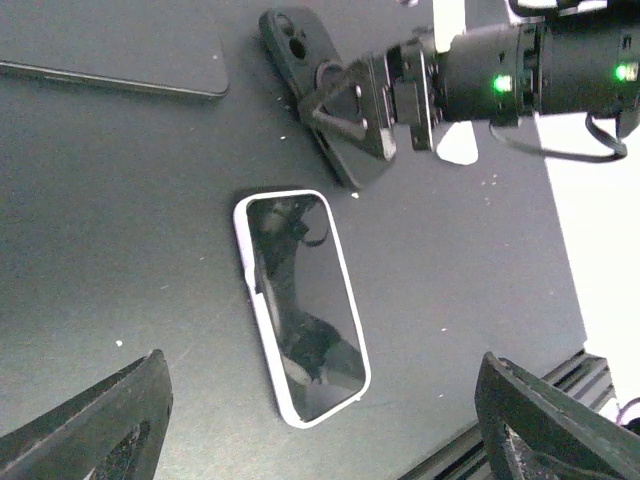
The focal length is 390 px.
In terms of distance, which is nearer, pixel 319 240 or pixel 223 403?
pixel 223 403

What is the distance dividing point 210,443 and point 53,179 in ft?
0.524

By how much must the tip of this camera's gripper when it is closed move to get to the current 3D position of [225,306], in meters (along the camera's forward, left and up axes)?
(0.141, 0.058, -0.005)

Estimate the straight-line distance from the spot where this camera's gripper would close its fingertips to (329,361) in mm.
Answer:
180

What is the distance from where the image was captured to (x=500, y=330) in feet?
1.477

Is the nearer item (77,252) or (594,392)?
(77,252)

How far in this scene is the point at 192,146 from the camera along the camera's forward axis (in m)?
0.243

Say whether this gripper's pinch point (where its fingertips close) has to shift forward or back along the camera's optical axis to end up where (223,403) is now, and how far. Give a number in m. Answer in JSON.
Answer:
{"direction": "forward", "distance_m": 0.128}

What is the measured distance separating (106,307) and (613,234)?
756 mm

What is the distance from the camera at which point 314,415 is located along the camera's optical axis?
25.2cm

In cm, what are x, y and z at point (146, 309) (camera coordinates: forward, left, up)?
(20.7, 9.2, -3.5)

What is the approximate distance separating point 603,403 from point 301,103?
0.673 metres

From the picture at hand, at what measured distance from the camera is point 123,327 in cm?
19.8

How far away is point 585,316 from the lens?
2.140 ft

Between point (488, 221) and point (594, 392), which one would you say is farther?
point (594, 392)

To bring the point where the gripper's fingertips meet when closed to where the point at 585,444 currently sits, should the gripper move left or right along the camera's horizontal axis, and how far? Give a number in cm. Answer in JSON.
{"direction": "right", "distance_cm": 3.8}

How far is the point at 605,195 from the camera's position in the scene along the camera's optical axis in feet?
2.165

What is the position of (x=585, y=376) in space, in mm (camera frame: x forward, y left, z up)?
(595, -404, -204)

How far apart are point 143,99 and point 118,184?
0.056 metres

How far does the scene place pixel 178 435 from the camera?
20.5 centimetres

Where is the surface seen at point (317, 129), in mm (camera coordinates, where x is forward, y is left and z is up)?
(302, 3, 88)

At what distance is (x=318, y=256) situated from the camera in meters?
0.284

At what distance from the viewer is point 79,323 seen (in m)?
0.186

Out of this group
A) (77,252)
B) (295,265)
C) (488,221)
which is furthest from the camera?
(488,221)

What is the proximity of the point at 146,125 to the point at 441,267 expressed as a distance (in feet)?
0.965

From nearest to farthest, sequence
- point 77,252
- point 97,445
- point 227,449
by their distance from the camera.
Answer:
1. point 97,445
2. point 77,252
3. point 227,449

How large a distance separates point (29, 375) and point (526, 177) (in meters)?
0.635
